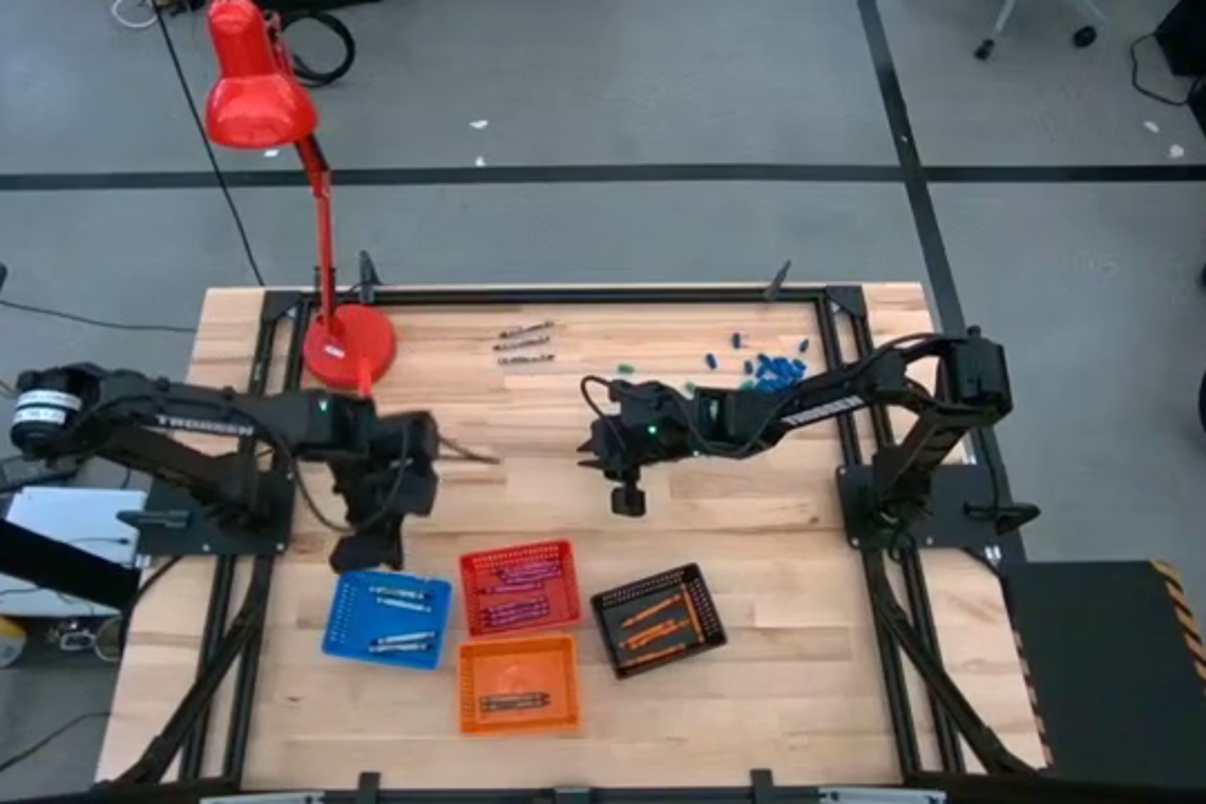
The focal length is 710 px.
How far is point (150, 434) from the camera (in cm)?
79.9
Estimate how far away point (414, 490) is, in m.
0.840
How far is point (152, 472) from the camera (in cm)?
81.5
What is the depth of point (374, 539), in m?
0.807
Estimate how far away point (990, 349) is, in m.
0.689
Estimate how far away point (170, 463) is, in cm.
81.8
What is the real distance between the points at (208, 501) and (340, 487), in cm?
19.0
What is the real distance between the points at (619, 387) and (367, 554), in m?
0.389
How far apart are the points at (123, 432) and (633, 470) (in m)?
0.597
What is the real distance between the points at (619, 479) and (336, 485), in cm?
36.0
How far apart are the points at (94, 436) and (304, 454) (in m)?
0.194
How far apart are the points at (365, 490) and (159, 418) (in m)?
0.231
